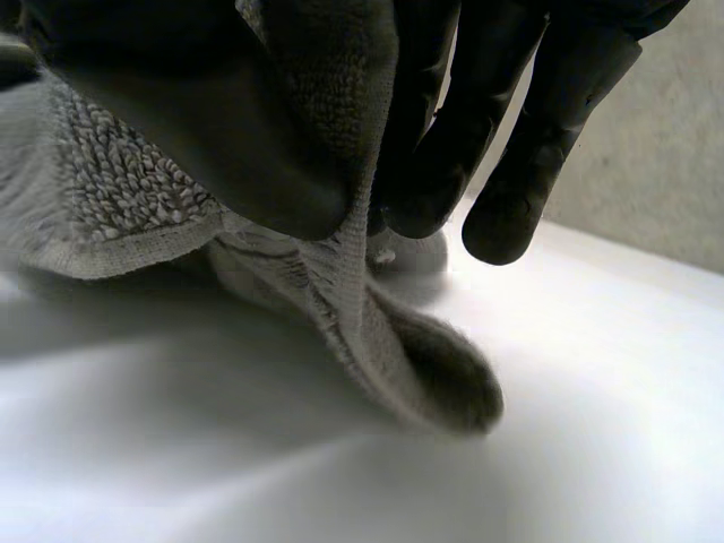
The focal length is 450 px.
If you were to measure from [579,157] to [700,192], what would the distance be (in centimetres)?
15.3

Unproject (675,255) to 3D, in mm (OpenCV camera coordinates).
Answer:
(394, -16, 547)

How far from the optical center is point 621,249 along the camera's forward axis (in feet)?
1.885

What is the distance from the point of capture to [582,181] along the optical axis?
62.5 centimetres

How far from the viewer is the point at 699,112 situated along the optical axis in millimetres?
511

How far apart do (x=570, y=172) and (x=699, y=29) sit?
206 millimetres

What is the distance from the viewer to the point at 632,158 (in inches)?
22.45

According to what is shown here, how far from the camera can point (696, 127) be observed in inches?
20.28

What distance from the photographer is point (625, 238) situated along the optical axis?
0.590 meters

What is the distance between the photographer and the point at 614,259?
1.783ft

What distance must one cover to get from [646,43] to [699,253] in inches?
10.45

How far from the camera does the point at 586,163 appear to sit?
61.6 cm

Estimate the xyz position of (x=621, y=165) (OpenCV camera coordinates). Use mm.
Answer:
(347, -134, 582)

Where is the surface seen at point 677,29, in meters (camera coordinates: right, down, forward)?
(0.373, -0.278, 0.517)

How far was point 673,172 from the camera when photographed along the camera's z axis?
538 millimetres
